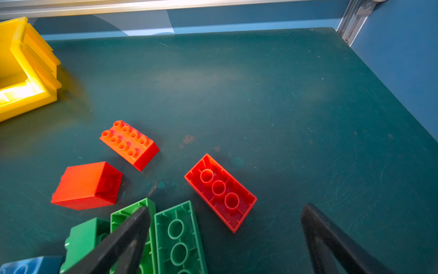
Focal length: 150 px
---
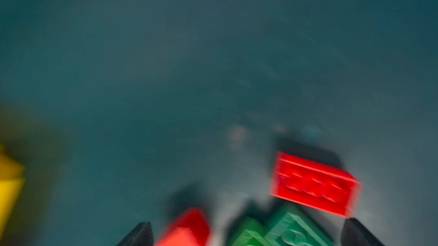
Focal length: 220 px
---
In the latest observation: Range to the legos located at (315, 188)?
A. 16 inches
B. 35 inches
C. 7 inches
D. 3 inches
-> C
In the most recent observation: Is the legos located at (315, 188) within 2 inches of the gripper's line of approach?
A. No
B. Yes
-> A
